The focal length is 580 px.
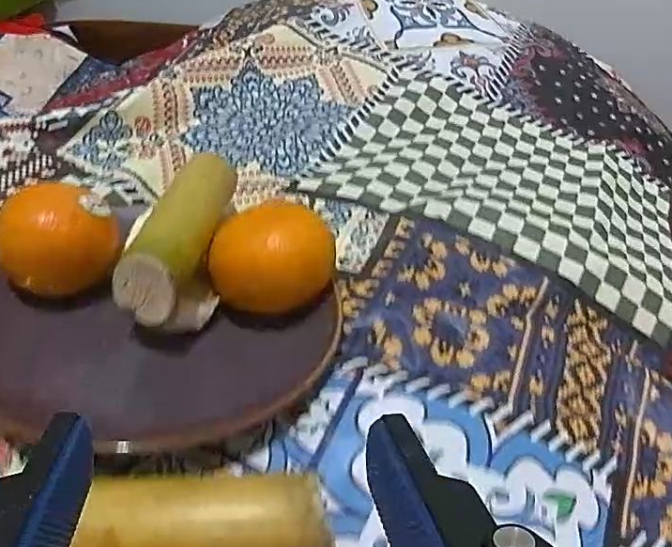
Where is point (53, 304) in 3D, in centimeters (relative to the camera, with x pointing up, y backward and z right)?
(-1.6, -27.5, -14.6)

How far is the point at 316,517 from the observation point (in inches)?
7.08

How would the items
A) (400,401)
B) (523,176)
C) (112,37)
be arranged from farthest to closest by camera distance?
1. (112,37)
2. (523,176)
3. (400,401)

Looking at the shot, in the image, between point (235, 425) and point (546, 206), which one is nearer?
point (235, 425)

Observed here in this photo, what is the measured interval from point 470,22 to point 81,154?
397mm

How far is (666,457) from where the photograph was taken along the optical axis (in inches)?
9.54

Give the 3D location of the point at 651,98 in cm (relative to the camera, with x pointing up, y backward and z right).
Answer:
(43.2, -126.6, 81.5)

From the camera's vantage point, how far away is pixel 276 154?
15.92 inches

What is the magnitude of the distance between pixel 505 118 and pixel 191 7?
1.266 meters

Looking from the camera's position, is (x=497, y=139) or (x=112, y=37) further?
(x=112, y=37)

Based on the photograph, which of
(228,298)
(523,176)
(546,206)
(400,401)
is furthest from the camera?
(523,176)

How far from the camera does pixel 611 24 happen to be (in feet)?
3.886

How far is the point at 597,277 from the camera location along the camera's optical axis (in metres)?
0.324

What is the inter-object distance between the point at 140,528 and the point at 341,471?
0.083 m

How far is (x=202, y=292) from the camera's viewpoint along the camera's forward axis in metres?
0.271

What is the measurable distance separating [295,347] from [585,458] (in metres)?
0.144

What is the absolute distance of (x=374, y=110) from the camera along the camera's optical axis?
448 mm

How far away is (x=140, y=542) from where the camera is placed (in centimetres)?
17.0

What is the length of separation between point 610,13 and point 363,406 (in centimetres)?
130.7

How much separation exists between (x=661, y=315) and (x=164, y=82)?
0.390 m

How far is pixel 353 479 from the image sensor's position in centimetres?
21.9

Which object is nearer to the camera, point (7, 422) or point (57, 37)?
point (7, 422)

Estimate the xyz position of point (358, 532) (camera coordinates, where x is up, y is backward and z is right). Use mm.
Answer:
(-96, -203, 11)
